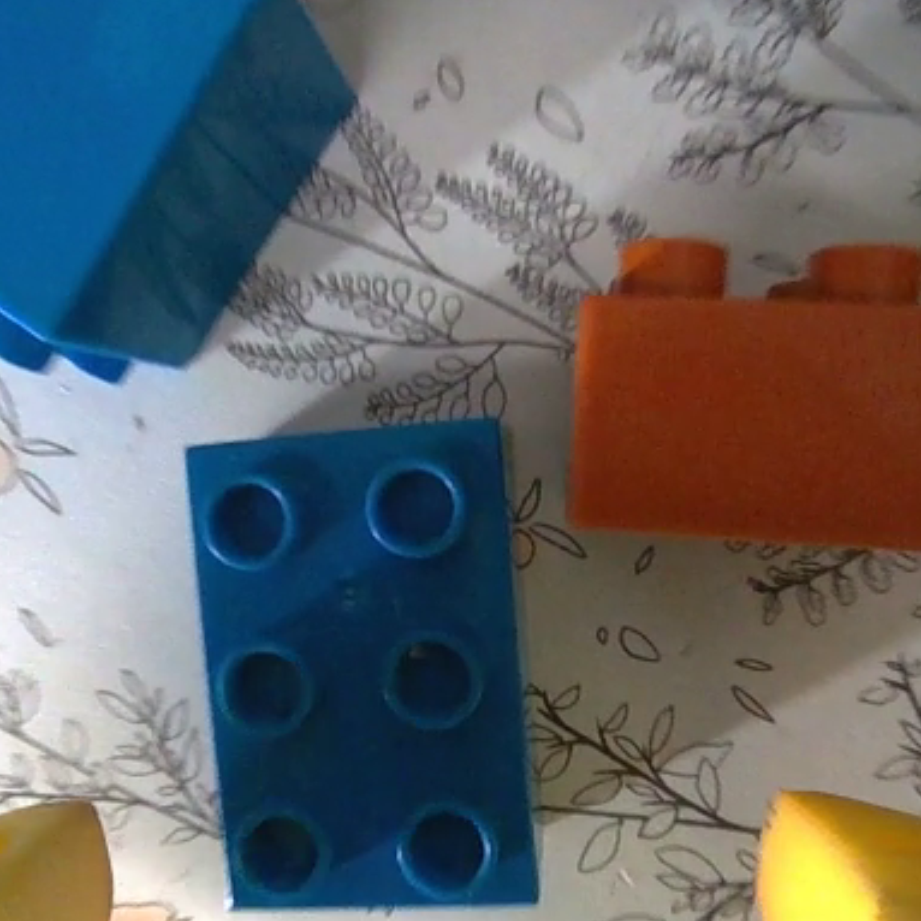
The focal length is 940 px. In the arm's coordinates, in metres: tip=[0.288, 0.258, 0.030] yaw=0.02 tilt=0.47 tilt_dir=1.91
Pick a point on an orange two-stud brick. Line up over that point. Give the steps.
Orange two-stud brick: pixel (777, 422)
Going straight down, the gripper lands at: (435, 845)
Gap right in the picture ≈ 0.030 m
Gap up in the picture ≈ 0.040 m
Picture right, in the arm's axes = (cos(yaw), sin(yaw)) = (cos(0.02), sin(0.02)) = (1.000, 0.020)
Picture up, in the arm's axes = (-sin(yaw), cos(yaw)) = (-0.020, 1.000)
Move = gap right * picture right + gap up * picture up = 0.030 * (1.000, 0.020) + 0.040 * (-0.020, 1.000) = (0.029, 0.041) m
Goal = tip + move = (0.288, 0.258) + (0.029, 0.041) = (0.317, 0.299) m
Length of the move = sqrt(0.029^2 + 0.041^2) = 0.050 m
Already lined up (within 0.02 m)? 0.050 >= 0.02, so no
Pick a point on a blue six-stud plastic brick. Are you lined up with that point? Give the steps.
Blue six-stud plastic brick: pixel (364, 664)
Going straight down, the gripper lands at: (435, 845)
Gap right in the picture ≈ -0.007 m
Gap up in the picture ≈ 0.019 m
Picture right, in the arm's axes = (cos(yaw), sin(yaw)) = (cos(0.02), sin(0.02)) = (1.000, 0.020)
Picture up, in the arm's axes = (-sin(yaw), cos(yaw)) = (-0.020, 1.000)
Move = gap right * picture right + gap up * picture up = -0.007 * (1.000, 0.020) + 0.019 * (-0.020, 1.000) = (-0.007, 0.019) m
Goal = tip + move = (0.288, 0.258) + (-0.007, 0.019) = (0.281, 0.277) m
Length of the move = sqrt((-0.007)^2 + 0.019^2) = 0.02025 m
Lined up (within 0.02 m)? 0.02025 >= 0.02, so no
